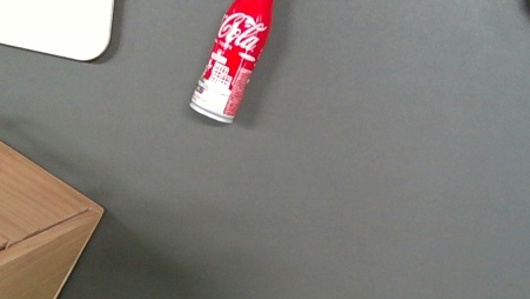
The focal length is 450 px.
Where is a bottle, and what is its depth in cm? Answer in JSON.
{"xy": [245, 24], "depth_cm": 47.4}
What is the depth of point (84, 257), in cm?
60.6
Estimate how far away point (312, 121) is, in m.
0.54
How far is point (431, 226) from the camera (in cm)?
55.6
